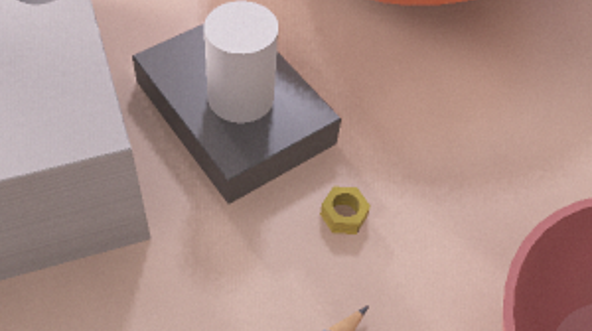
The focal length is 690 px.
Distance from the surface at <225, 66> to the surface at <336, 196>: 6.6 cm
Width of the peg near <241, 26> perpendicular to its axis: 2.7 cm
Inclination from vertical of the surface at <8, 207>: 0 deg
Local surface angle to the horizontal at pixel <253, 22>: 0 deg
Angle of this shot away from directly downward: 34 deg
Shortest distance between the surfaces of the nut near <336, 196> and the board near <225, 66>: 2.0 cm
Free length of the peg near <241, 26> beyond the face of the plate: 4.0 cm
